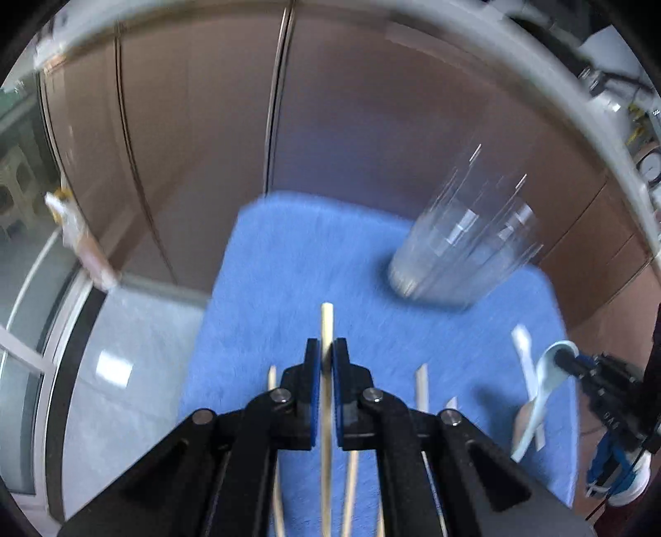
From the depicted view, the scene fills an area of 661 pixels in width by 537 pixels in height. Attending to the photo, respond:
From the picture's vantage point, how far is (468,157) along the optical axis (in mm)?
275

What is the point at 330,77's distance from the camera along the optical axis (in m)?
0.219

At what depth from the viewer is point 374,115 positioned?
0.833 ft

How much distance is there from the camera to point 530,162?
0.251 m

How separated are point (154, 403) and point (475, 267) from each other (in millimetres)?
766

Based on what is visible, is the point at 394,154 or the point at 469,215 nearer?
the point at 469,215

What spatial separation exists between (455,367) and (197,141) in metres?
0.444

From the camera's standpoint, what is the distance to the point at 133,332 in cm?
59.6

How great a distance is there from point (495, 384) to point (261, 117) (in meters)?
0.443

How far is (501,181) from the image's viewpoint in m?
0.291

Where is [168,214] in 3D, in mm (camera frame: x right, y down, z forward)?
(-301, -120, 404)

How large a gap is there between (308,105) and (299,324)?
0.251 meters

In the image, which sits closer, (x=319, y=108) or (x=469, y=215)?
(x=469, y=215)

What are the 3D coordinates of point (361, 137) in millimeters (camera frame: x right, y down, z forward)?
(43, -175, 280)

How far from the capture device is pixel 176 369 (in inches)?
22.81

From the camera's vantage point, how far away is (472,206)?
0.770 feet

